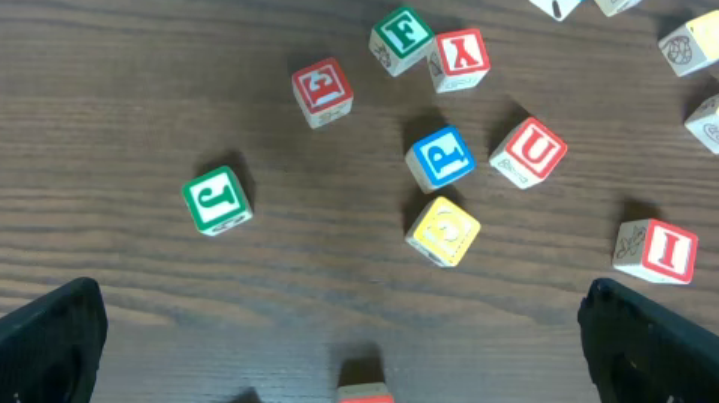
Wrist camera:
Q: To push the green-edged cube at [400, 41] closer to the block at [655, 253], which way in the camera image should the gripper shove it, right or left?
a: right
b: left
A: a
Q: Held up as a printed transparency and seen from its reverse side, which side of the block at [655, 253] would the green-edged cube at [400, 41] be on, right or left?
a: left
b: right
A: b
